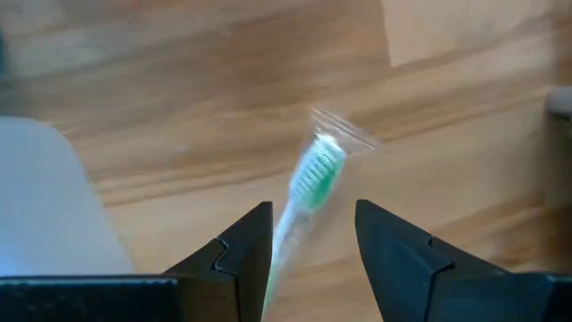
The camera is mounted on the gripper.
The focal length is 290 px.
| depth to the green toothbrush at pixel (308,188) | 5.0 inches. |
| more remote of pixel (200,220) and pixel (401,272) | Pixel (200,220). |
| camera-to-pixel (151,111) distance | 4.6 inches. |
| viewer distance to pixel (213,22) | 4.3 inches. |
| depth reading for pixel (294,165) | 4.9 inches. |
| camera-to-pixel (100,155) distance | 4.8 inches. |
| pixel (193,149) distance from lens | 4.8 inches. |
